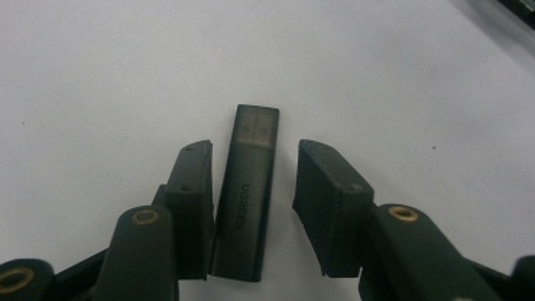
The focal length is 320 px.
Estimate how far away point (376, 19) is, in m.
0.126
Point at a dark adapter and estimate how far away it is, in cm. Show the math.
Position in the image: (242, 216)
Edges: (234, 278), (255, 105)
Span in the image = sqrt((255 - 234)**2 + (278 - 105)**2) = 174 px
True span ~ 6.0 cm
Depth = focal length * true span / span in the image = 320 * 6.0 / 174 = 11.0 cm
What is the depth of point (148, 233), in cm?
6.6
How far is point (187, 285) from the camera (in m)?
0.111
